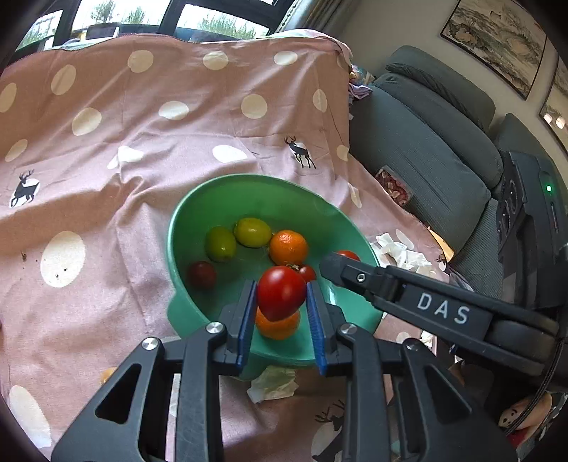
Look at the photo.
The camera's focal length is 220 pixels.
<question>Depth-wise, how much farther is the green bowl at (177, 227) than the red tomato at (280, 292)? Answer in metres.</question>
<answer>0.045 m</answer>
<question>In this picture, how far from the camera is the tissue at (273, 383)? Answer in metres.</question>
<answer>0.142 m</answer>
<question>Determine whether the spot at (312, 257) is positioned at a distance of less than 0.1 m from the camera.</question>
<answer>no</answer>
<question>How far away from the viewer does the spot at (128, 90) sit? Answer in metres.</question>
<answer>0.298 m</answer>
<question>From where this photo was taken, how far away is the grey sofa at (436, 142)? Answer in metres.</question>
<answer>0.589 m</answer>
